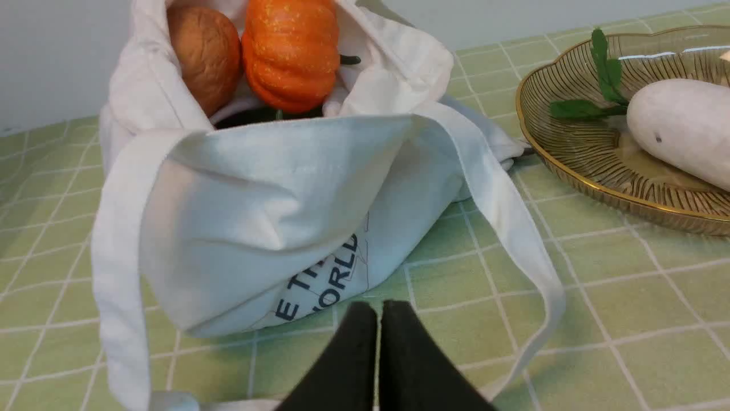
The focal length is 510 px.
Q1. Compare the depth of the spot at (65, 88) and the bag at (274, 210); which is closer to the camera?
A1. the bag at (274, 210)

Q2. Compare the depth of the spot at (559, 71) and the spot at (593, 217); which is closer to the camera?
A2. the spot at (593, 217)

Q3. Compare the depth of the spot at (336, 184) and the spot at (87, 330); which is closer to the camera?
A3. the spot at (336, 184)

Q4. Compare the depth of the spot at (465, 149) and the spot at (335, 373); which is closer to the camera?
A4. the spot at (335, 373)

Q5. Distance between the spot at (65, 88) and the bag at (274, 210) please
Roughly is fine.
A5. approximately 0.44 meters

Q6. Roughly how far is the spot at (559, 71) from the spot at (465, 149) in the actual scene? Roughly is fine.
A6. approximately 0.23 meters

